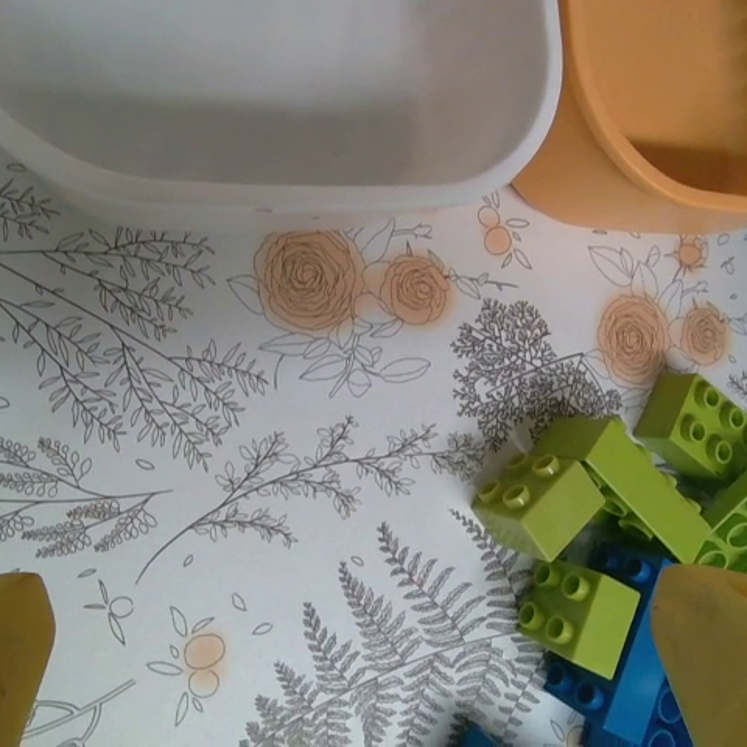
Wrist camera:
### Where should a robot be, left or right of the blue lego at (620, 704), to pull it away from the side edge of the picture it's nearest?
left

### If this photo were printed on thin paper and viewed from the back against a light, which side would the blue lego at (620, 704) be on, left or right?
left

